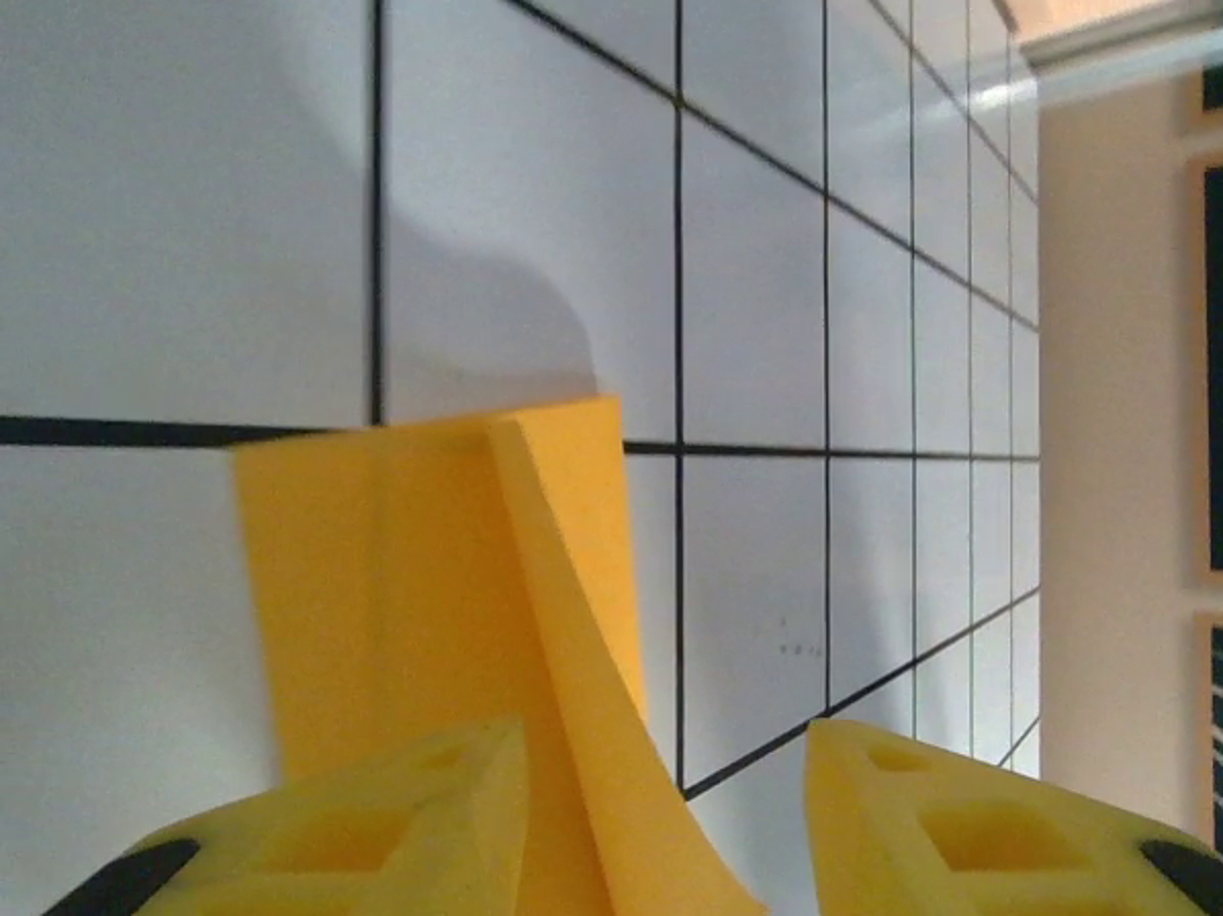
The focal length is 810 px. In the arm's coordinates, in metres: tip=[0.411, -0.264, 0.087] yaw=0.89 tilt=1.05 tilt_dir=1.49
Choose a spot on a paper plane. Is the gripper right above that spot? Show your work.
Paper plane: at (410, 581)
Where the gripper would land: (293, 675)
Offset right in the image: about 0.023 m
Offset up in the image: about 0.015 m
Image right, in the arm's axes = (cos(yaw), sin(yaw)) = (cos(0.89), sin(0.89)) = (0.629, 0.777)
Image up, in the arm's axes = (-sin(yaw), cos(yaw)) = (-0.777, 0.629)
Move = offset right * image right + offset up * image up = 0.023 * (0.629, 0.777) + 0.015 * (-0.777, 0.629) = (0.003, 0.027) m
Target = tip + move = (0.411, -0.264) + (0.003, 0.027) = (0.414, -0.237) m
Length of the move = sqrt(0.003^2 + 0.027^2) = 0.027 m
Lined up (within 0.02 m)? 0.027 >= 0.02, so no
